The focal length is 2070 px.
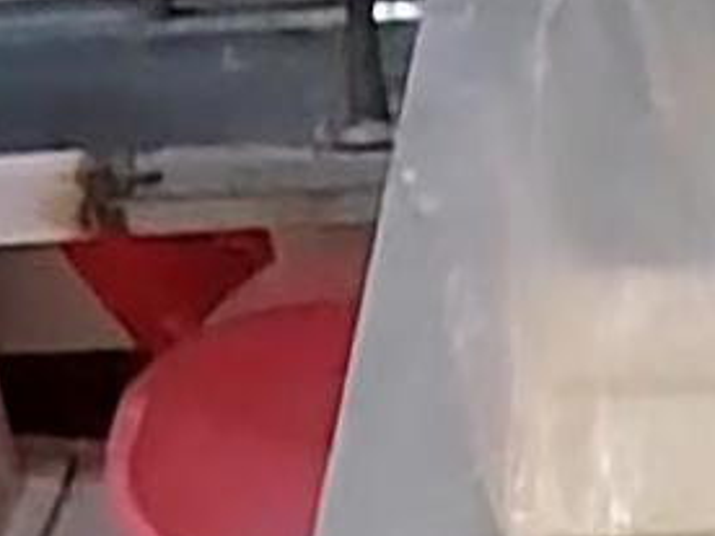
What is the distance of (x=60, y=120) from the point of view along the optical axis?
1.998 metres

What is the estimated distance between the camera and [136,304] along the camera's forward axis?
2.131 m

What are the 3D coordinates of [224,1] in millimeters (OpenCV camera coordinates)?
(-121, -243, 1915)

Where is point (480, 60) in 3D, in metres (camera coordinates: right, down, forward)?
(0.076, -0.128, 1.284)

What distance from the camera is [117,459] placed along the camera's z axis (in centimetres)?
230.8

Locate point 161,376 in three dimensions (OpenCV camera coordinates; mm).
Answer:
(-206, 116, 2218)

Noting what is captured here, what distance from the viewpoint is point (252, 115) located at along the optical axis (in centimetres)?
195.3

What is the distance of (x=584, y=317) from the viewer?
819 mm

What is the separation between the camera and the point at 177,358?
7.218 ft

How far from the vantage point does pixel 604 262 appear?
82.9 centimetres

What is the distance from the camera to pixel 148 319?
215.7 centimetres

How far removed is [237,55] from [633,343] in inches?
45.99

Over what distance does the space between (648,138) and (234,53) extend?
1187 mm

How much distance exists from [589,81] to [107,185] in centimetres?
88.5

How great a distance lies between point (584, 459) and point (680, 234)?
0.401ft

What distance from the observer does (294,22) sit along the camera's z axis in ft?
6.306

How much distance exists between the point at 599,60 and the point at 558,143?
1.57 inches
